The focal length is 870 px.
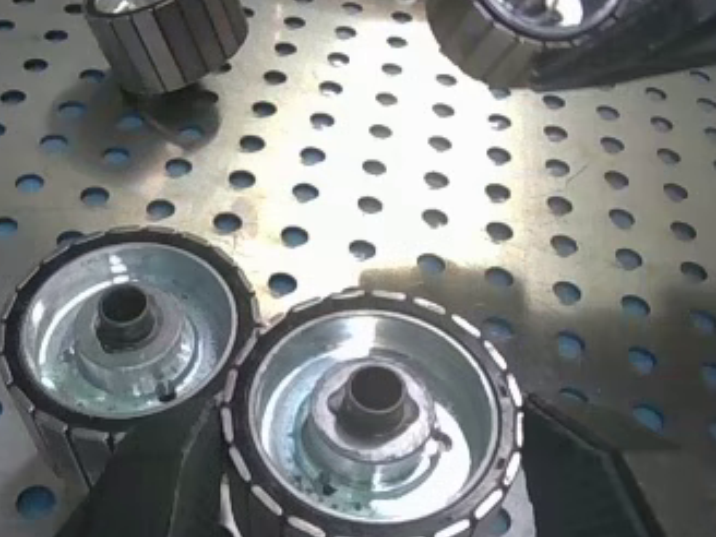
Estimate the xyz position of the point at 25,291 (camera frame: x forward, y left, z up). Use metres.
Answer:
(0.128, 0.052, -0.003)

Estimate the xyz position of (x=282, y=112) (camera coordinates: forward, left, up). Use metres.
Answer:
(0.217, 0.019, 0.039)

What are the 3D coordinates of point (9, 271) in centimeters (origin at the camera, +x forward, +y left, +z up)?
(16.4, 6.9, -0.1)

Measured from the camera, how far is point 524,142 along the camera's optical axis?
0.223m

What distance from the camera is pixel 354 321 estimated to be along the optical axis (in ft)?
0.389

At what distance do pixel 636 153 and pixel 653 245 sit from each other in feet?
0.116

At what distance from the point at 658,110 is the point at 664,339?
88 millimetres

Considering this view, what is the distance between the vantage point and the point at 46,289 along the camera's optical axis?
5.07 inches

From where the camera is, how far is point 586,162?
221mm

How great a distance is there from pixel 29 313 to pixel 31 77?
106 millimetres

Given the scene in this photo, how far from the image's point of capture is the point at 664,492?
0.259 feet

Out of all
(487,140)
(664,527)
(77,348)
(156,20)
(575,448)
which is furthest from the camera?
(487,140)

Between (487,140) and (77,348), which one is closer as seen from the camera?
(77,348)

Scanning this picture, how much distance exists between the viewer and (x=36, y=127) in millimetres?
198

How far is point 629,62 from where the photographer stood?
0.537ft

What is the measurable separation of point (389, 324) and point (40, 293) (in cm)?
5.4

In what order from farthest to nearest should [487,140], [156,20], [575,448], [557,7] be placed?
1. [487,140]
2. [156,20]
3. [557,7]
4. [575,448]

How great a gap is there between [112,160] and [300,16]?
0.083 m

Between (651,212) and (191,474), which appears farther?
(651,212)

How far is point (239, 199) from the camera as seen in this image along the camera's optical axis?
0.627 feet

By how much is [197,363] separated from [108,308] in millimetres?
15

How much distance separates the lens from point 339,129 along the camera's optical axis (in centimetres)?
21.6

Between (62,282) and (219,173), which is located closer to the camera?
(62,282)
